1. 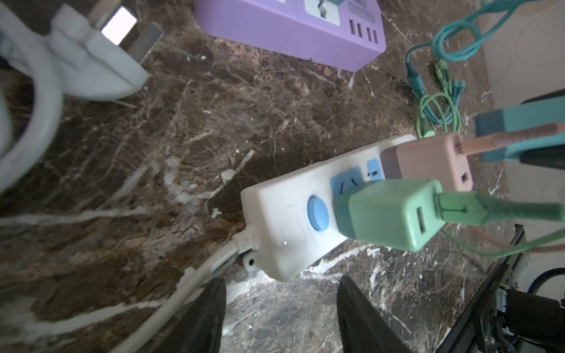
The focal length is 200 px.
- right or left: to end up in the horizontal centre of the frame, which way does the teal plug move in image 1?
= left
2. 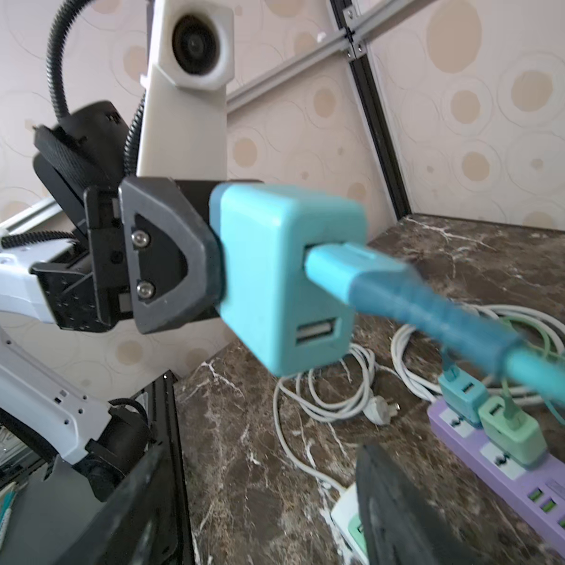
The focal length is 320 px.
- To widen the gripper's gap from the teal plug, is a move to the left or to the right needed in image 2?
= left
